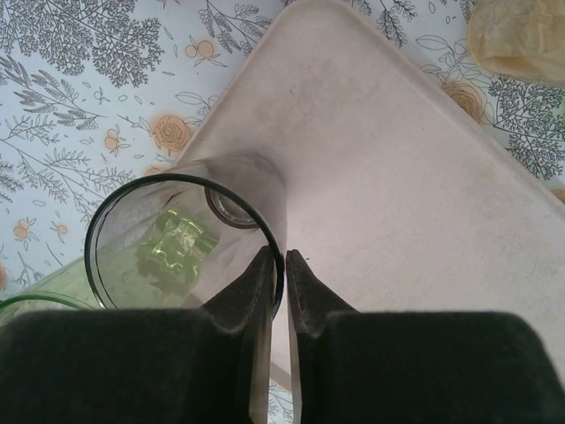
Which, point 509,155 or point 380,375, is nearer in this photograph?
point 380,375

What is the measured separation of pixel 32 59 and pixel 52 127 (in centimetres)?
5.1

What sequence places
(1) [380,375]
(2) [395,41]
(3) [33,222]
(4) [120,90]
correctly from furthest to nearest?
1. (3) [33,222]
2. (4) [120,90]
3. (2) [395,41]
4. (1) [380,375]

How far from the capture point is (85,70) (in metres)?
0.26

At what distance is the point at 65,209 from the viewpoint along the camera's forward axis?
0.30 meters

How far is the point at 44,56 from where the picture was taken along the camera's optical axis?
25.9 cm

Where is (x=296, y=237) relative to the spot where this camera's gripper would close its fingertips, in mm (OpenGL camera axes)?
(11, -2, -132)

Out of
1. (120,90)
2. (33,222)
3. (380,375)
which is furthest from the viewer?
(33,222)

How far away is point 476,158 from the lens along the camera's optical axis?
24.6 centimetres

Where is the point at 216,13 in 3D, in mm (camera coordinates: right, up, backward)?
(-46, 135, -237)

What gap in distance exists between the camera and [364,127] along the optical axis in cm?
24.8

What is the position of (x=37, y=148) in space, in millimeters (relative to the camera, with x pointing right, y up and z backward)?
(-204, 51, -285)

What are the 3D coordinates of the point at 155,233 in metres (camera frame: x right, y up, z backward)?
(-0.069, -0.012, -0.187)

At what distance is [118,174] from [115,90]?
6.6cm

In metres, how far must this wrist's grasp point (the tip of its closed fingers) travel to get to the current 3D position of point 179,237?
0.08

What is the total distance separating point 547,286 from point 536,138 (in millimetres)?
119

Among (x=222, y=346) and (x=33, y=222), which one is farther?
(x=33, y=222)

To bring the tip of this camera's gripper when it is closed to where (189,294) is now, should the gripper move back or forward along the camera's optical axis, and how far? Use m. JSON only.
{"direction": "forward", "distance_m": 0.034}

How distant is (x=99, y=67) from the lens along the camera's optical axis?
25.8cm

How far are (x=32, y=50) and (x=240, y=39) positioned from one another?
16.0 centimetres

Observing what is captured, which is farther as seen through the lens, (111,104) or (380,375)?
(111,104)

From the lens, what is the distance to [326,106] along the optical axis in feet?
0.81

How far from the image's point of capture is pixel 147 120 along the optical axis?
0.27 meters

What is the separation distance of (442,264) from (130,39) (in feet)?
0.96

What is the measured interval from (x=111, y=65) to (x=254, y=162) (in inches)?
5.07

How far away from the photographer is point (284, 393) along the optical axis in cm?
6.7

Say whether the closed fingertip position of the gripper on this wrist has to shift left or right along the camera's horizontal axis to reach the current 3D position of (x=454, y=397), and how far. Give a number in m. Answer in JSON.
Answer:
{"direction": "right", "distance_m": 0.017}
